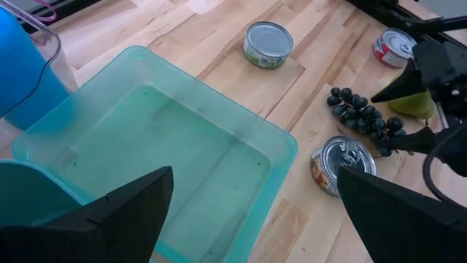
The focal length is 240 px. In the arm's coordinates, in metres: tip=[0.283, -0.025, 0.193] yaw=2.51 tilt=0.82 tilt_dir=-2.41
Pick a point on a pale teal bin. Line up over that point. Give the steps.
Pale teal bin: at (155, 120)
Going straight down, the gripper lands at: (208, 221)
Offset right in the image ≈ -0.084 m
Offset up in the image ≈ 0.135 m
Image right, in the arm's axes = (cos(yaw), sin(yaw)) = (cos(2.51), sin(2.51)) = (-0.807, 0.590)
Image up, in the arm's axes = (-sin(yaw), cos(yaw)) = (-0.590, -0.807)
Move = offset right × image right + offset up × image up = -0.084 × (-0.807, 0.590) + 0.135 × (-0.590, -0.807) = (-0.012, -0.159) m
Goal = tip + move = (0.283, -0.025) + (-0.012, -0.159) = (0.271, -0.184) m
Length of the move = √((-0.012)² + (-0.159)²) = 0.159 m
Lined up to begin with (within 0.02 m)? 0.159 ≥ 0.02, so no
